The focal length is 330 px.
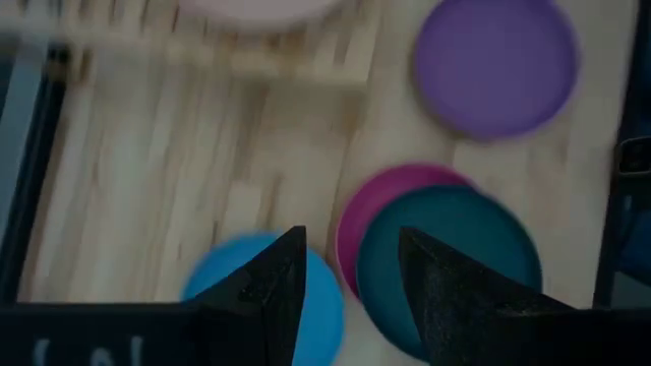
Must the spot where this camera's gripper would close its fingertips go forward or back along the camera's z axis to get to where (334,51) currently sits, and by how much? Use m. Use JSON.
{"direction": "forward", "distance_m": 0.148}

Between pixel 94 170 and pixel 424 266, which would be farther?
pixel 94 170

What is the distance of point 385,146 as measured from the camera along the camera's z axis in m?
0.42

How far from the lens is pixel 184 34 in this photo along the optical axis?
262 mm

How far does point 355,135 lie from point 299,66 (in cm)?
17.8

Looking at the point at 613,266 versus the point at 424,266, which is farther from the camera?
the point at 613,266

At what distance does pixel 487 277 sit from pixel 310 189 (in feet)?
1.17

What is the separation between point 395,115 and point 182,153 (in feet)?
0.92

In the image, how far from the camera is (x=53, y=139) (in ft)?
1.43

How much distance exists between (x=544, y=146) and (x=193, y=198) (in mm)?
456

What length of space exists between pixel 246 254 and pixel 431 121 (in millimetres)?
287

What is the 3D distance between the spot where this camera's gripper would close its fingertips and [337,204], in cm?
31.1

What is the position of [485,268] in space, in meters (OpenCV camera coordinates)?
(0.036, 0.019, 0.075)

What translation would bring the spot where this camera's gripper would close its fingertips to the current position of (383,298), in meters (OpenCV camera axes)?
(0.055, 0.110, 0.269)

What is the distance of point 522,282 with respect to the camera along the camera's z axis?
1.173 ft

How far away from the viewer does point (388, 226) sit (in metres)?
0.40

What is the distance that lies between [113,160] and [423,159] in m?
0.41

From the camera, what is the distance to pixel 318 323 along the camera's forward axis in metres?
0.40

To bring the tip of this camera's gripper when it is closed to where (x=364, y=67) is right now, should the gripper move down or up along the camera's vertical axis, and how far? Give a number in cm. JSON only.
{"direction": "up", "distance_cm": 11.2}

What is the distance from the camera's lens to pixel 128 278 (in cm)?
42.0

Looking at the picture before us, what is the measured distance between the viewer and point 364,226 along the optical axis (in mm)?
411

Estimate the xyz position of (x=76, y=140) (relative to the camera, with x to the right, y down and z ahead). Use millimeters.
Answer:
(-336, -61, 435)

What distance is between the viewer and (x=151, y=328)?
0.113 feet

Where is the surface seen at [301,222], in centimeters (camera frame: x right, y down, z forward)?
(-3.3, 4.6, 42.0)
